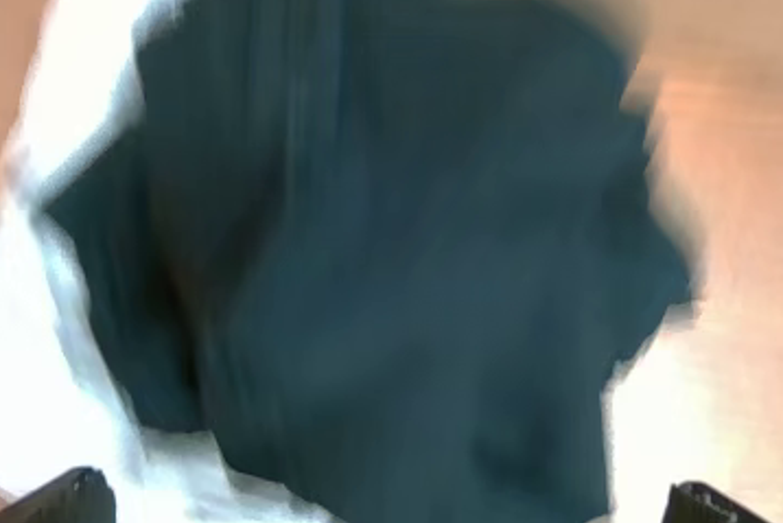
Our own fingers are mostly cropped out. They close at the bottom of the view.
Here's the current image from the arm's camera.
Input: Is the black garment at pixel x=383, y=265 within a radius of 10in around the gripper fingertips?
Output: Yes.
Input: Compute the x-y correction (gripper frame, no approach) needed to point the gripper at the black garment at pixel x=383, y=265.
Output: 0.1in to the left and 1.4in down.
